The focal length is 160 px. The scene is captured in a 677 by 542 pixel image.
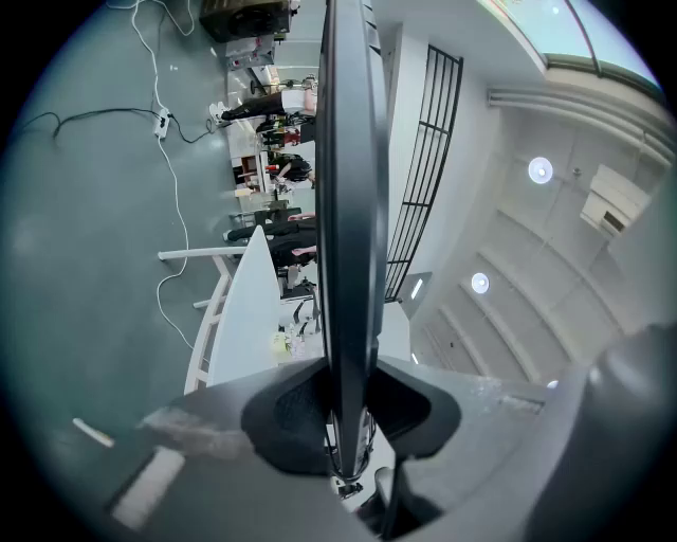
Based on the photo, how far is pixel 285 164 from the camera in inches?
87.36

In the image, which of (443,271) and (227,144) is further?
(443,271)

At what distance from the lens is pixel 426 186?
2658mm

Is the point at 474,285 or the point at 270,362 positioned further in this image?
the point at 474,285

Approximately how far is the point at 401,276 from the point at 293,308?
2954mm

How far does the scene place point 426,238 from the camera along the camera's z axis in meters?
3.565

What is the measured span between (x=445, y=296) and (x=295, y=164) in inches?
242.66

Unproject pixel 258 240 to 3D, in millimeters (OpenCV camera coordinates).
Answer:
(-460, -187, 799)

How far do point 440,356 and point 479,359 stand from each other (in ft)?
5.740

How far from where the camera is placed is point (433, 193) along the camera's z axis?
2759 millimetres

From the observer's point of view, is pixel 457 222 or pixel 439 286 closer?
pixel 457 222

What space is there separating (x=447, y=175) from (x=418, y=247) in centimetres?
176.3

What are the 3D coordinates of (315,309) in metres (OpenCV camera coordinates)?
(-0.525, 0.669, 3.010)

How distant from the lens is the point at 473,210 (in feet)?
10.277

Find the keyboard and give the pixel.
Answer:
[349,211]

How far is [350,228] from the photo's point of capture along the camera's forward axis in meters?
0.063

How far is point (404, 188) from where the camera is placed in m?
2.461

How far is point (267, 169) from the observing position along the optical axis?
1937 millimetres
